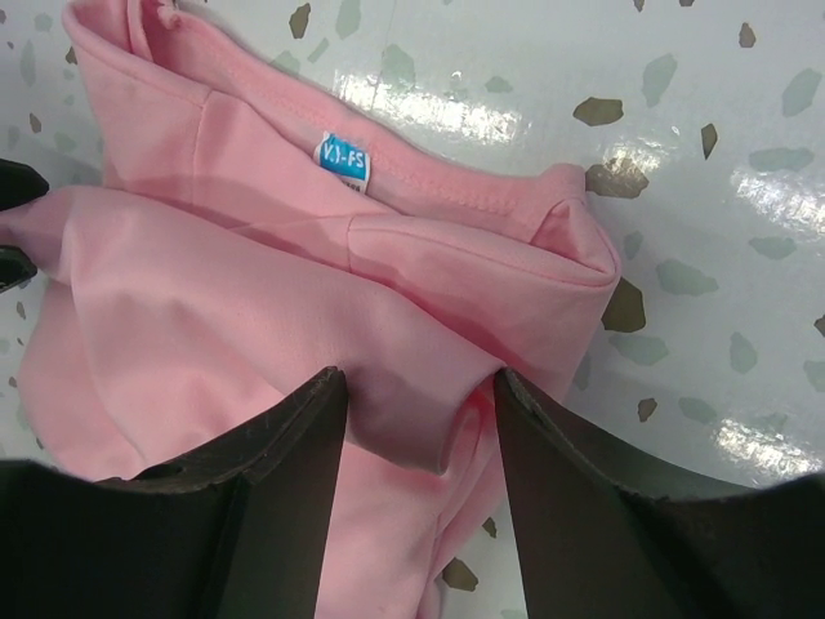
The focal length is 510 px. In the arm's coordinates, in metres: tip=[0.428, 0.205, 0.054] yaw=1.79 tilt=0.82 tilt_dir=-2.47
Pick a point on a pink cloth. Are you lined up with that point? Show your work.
Pink cloth: at (208, 286)
Going straight down, the gripper lands at: (418, 378)
Gap right in the image ≈ -0.072 m
Gap up in the image ≈ 0.024 m
Image right, in the arm's axes = (cos(yaw), sin(yaw)) = (cos(1.79), sin(1.79)) = (-0.217, 0.976)
Image up, in the arm's axes = (-sin(yaw), cos(yaw)) = (-0.976, -0.217)
Move = gap right × image right + gap up × image up = -0.072 × (-0.217, 0.976) + 0.024 × (-0.976, -0.217) = (-0.008, -0.075) m
Target = tip + move = (0.428, 0.205) + (-0.008, -0.075) = (0.420, 0.130) m
Distance to move = √((-0.008)² + (-0.075)²) = 0.075 m
Lined up (within 0.02 m)? 0.075 ≥ 0.02, so no
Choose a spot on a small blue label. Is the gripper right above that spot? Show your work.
Small blue label: at (344, 160)
Going straight down, the gripper lands at: (418, 378)
Gap right in the image ≈ -0.046 m
Gap up in the image ≈ 0.069 m
Image right, in the arm's axes = (cos(yaw), sin(yaw)) = (cos(1.79), sin(1.79)) = (-0.217, 0.976)
Image up, in the arm's axes = (-sin(yaw), cos(yaw)) = (-0.976, -0.217)
Move = gap right × image right + gap up × image up = -0.046 × (-0.217, 0.976) + 0.069 × (-0.976, -0.217) = (-0.057, -0.060) m
Target = tip + move = (0.428, 0.205) + (-0.057, -0.060) = (0.371, 0.145) m
Distance to move = √((-0.057)² + (-0.060)²) = 0.083 m
Lined up (within 0.02 m)? 0.083 ≥ 0.02, so no
